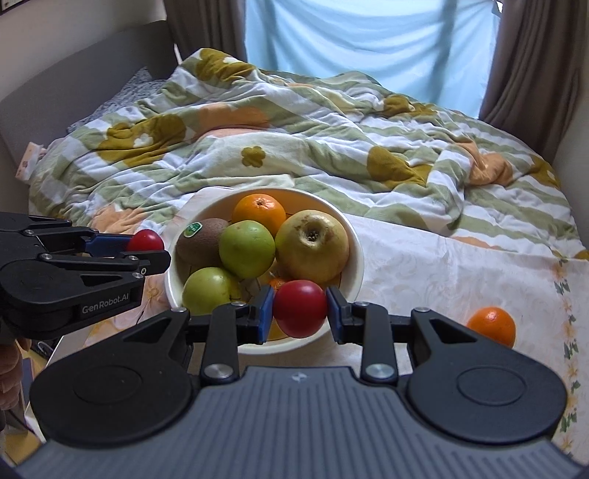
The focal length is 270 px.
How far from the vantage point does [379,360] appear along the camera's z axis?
0.062 metres

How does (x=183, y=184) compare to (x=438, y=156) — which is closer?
(x=183, y=184)

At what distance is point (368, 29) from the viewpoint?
105.5cm

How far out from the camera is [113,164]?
0.700 meters

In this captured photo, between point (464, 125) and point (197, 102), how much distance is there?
1.036 meters

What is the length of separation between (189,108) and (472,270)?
88.3 cm

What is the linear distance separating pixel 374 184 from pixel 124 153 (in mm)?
756

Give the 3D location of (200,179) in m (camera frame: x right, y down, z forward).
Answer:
(-0.251, -0.120, 0.669)

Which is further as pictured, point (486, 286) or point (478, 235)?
point (478, 235)

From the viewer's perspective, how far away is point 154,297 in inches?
10.22

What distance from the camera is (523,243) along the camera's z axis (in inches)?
18.62

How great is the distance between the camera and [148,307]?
0.825ft

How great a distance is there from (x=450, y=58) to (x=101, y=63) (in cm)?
164.7

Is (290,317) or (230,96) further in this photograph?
(230,96)

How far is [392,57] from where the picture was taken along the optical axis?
111.5 centimetres

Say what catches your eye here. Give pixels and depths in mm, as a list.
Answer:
- cream bowl [355, 240]: 267 mm
- pale floral cloth [423, 265]: 284 mm
- loose orange [491, 325]: 192 mm

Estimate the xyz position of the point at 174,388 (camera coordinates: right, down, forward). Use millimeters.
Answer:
(-26, 35, 47)

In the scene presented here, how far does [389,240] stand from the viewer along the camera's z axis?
31.1cm
